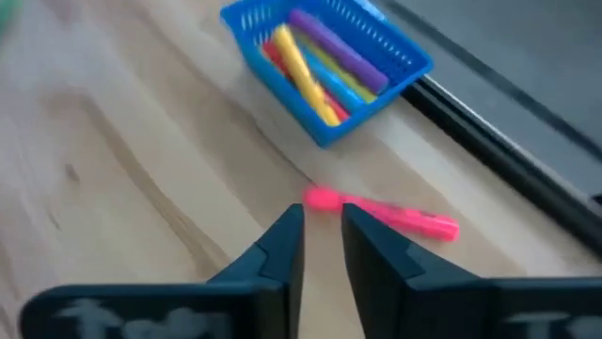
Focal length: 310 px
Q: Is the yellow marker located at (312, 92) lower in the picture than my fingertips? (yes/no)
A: no
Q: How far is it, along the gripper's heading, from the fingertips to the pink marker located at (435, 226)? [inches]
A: 5 in
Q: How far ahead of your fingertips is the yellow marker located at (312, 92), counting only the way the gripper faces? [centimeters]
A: 19 cm
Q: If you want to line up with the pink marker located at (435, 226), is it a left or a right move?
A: right
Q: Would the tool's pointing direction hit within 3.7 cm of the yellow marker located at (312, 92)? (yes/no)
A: yes
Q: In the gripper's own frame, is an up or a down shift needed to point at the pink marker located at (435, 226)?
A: down
